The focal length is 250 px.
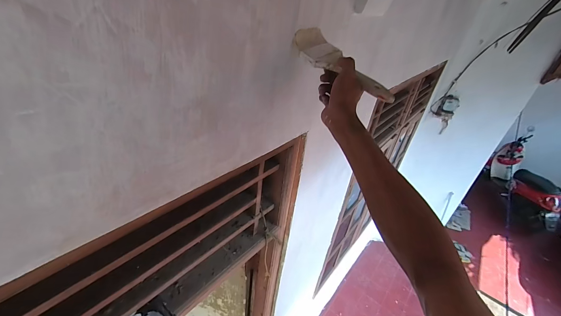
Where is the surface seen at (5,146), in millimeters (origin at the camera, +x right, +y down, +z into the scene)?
(-222, -10, 202)

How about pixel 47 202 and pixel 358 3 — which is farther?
pixel 358 3

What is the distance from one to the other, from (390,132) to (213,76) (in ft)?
4.502

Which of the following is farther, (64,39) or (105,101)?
(105,101)

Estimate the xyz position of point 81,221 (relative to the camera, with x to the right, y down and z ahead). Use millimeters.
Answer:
(-220, 70, 277)

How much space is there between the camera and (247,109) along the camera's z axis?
1.307ft

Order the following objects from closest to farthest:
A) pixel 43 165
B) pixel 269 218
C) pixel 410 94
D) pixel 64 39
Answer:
pixel 64 39 → pixel 43 165 → pixel 269 218 → pixel 410 94

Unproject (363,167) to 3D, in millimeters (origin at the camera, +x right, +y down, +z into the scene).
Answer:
(118, 13, 356)

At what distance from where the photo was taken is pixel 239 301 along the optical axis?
109.5 centimetres

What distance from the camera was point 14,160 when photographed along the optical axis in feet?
0.693

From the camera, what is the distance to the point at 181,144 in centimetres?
33.5

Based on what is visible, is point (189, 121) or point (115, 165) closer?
point (115, 165)

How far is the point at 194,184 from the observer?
0.387m

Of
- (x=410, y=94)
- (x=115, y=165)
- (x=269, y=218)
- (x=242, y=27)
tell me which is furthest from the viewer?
(x=410, y=94)

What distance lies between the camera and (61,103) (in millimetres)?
217

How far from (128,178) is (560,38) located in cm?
267.8

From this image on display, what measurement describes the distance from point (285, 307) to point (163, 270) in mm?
2231

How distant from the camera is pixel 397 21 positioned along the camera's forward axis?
755mm

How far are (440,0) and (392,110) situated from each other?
50.5cm

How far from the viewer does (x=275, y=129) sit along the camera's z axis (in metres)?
0.489

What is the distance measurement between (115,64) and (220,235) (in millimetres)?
469

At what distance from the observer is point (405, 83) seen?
4.132ft
